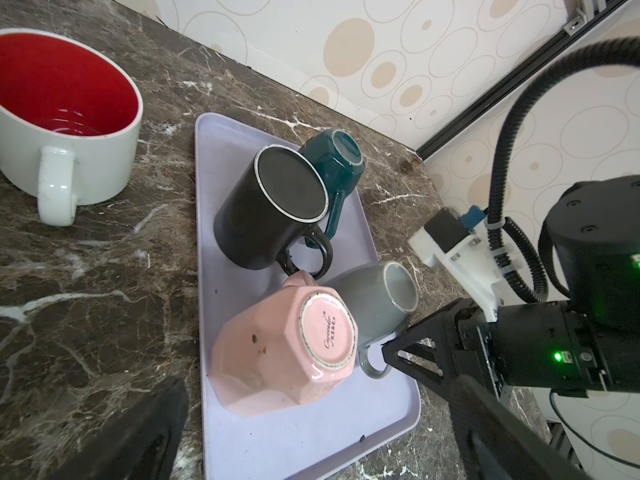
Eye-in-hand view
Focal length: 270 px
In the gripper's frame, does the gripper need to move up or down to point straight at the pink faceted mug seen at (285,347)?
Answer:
In the gripper frame, pointing straight at the pink faceted mug seen at (285,347) requires the gripper to move down.
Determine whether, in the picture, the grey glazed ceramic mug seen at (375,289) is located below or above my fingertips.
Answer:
In the picture, the grey glazed ceramic mug seen at (375,289) is above the fingertips.
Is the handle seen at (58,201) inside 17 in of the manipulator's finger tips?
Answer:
Yes.
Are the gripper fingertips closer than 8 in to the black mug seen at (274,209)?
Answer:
Yes.
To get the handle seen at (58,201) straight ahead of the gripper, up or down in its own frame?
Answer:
For pointing at the handle seen at (58,201), the required vertical shift in the tool frame is up.
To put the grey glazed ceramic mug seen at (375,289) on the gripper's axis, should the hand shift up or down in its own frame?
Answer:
In the gripper's frame, the vertical direction toward the grey glazed ceramic mug seen at (375,289) is down.
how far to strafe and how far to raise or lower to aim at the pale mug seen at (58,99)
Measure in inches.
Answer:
You'd go 8.0 in to the left and 3.4 in up.
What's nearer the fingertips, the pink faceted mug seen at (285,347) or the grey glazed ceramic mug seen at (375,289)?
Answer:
The nearer one: the pink faceted mug.
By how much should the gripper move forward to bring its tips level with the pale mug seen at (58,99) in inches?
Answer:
About 7.0 in.
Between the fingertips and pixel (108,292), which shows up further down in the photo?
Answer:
The fingertips are further down in the photo.
